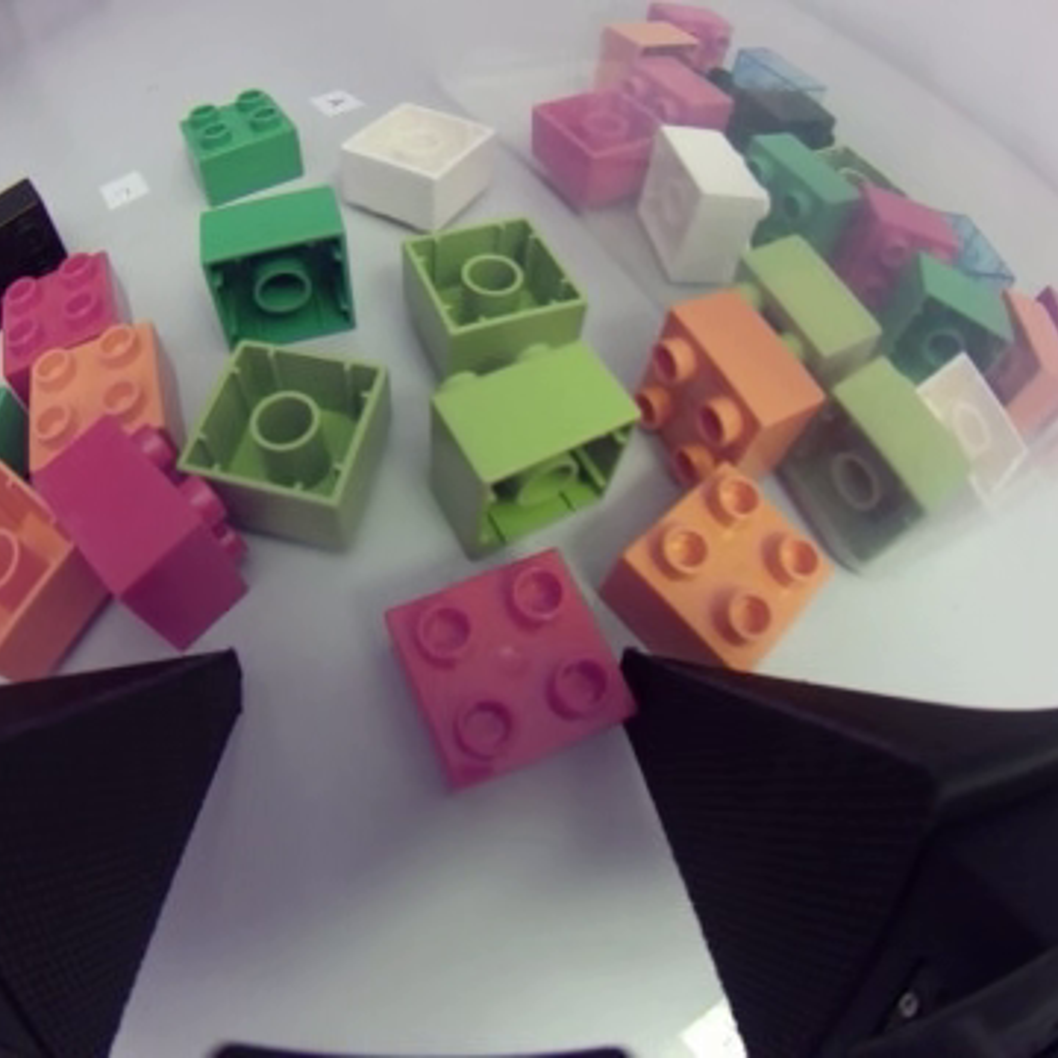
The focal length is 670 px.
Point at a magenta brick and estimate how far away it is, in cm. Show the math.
Pixel: (509, 665)
Edges: (415, 705), (600, 630)
Span in the image = sqrt((600 - 415)**2 + (705 - 630)**2) = 200 px
Actual span ~ 3.2 cm
Distance from the camera = focal length * actual span / span in the image = 670 * 3.2 / 200 = 10.7 cm
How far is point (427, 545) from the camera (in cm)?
13.3
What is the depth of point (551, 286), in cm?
14.5
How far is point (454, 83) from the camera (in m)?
0.208
